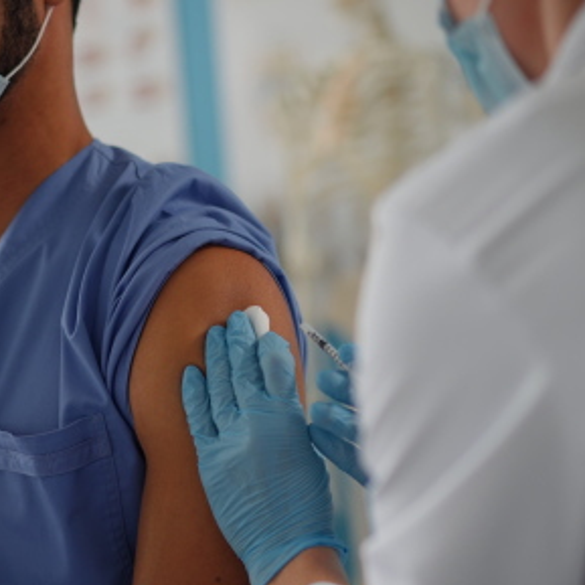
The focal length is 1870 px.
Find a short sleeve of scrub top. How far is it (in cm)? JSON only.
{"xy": [169, 247], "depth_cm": 141.1}
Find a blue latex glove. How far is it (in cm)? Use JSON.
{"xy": [258, 450], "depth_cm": 131.7}
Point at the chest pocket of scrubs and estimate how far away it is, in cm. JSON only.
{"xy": [49, 533], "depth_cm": 139.5}
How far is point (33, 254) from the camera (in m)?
1.477
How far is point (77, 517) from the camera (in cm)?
139.1
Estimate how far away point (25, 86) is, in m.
1.501
